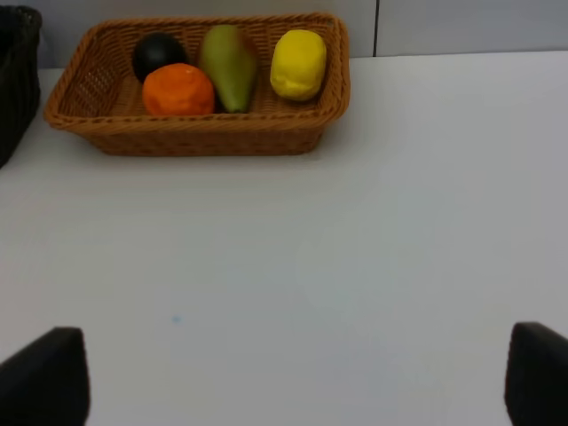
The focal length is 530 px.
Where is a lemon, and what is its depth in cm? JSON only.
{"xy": [300, 52], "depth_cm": 55.8}
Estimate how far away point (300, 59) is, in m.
0.554
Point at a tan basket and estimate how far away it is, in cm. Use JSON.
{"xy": [95, 101], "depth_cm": 59.2}
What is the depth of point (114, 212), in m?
0.517
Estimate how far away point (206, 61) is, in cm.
57.5
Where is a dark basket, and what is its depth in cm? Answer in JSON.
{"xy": [20, 22], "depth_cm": 58.7}
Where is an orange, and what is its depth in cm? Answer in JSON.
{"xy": [178, 89], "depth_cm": 53.7}
